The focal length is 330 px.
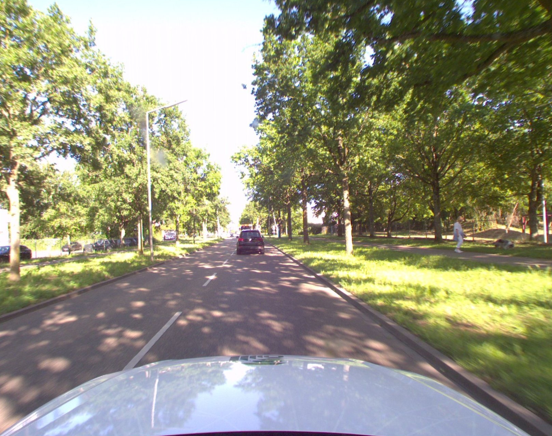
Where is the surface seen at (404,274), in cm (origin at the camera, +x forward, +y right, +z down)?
(1026, 381, 168)

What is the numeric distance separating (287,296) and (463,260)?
7.44 meters

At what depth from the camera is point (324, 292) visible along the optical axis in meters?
8.11

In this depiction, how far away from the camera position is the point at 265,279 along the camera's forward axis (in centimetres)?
1040

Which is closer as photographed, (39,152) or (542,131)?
(39,152)

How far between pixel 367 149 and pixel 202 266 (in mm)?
8821

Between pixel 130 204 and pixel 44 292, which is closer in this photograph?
pixel 44 292

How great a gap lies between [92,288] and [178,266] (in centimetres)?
575

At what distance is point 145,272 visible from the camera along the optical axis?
1352cm

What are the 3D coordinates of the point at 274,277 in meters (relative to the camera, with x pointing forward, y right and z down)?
(10.72, -0.10, 1.91)

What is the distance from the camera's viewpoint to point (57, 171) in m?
13.6

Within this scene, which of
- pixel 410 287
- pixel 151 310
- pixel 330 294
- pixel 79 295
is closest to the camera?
pixel 151 310

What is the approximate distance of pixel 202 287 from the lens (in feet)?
29.1

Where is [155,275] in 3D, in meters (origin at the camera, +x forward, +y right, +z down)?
(12.35, -4.67, 2.18)

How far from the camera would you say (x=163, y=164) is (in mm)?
21936

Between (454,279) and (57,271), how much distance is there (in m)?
13.5

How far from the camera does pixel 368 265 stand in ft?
40.8

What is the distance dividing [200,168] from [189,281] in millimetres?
26845

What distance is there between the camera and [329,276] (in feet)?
32.9

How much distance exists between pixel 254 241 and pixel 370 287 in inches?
550

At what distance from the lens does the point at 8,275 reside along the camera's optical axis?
1167 centimetres

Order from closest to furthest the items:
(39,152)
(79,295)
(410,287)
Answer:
(410,287), (79,295), (39,152)

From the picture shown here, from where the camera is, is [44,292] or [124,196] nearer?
[44,292]
